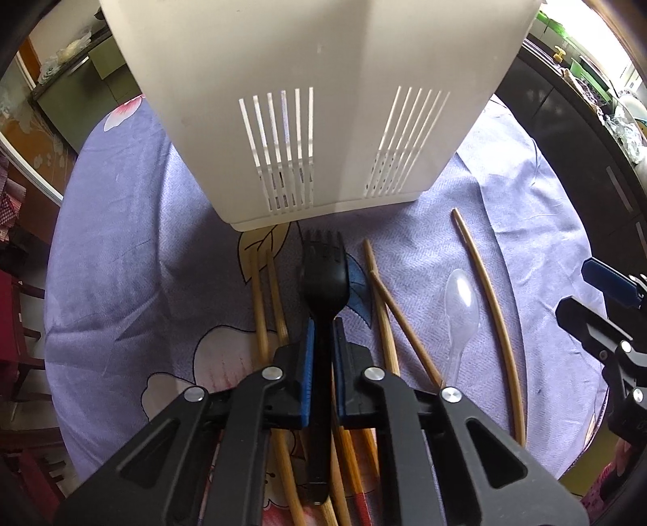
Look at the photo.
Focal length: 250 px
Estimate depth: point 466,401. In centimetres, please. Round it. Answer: 6cm
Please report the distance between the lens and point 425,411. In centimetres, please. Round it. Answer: 6cm
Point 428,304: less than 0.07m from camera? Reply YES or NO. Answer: NO
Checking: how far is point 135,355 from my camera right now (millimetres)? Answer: 124mm
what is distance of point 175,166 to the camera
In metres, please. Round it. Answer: 0.17m
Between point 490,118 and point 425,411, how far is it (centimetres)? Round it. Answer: 32cm
